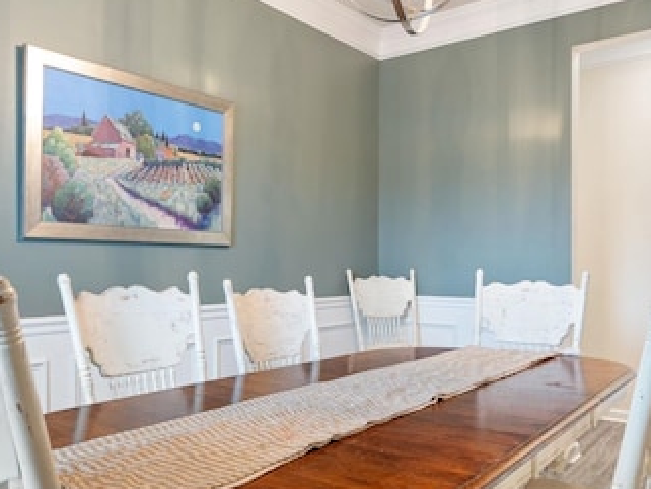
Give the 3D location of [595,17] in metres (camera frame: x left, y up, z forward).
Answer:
(-1.55, 1.30, 3.45)

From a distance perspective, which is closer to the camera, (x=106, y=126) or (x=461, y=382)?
(x=461, y=382)

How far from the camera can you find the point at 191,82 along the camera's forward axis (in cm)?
302

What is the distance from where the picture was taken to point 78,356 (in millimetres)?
1732

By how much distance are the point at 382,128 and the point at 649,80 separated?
2016mm

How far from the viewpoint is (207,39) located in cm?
311

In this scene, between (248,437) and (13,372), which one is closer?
(13,372)

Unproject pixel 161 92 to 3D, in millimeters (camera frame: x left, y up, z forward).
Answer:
(773, 714, 2845)

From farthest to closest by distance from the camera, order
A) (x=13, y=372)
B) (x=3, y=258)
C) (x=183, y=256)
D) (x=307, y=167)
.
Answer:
(x=307, y=167)
(x=183, y=256)
(x=3, y=258)
(x=13, y=372)

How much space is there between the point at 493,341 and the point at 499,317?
0.19m

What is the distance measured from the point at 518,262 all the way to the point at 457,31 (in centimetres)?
156

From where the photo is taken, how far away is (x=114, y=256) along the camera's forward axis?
2669 mm

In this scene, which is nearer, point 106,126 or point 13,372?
point 13,372

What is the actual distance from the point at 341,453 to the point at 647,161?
164 inches

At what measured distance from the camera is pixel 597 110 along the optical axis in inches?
182

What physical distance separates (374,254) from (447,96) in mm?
1187

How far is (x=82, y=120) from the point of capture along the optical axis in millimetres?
2533

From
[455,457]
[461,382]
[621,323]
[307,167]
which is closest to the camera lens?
[455,457]

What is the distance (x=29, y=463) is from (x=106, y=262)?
212 centimetres

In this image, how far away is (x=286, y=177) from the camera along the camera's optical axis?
3.57 meters

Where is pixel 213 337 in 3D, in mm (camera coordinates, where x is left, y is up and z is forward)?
(570, -480, 3055)

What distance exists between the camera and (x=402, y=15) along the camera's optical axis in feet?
6.21

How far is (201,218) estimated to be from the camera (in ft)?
9.97
